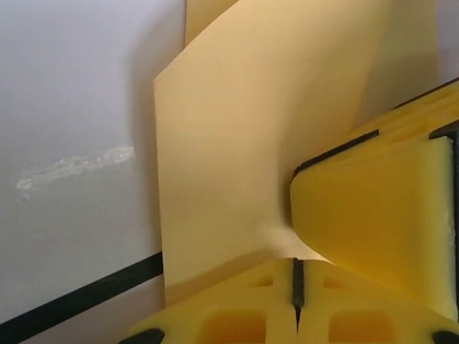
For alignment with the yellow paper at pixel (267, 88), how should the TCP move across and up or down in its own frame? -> 0.7 centimetres left, then 3.5 centimetres up
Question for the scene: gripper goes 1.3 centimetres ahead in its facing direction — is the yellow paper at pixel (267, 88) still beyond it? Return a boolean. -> true
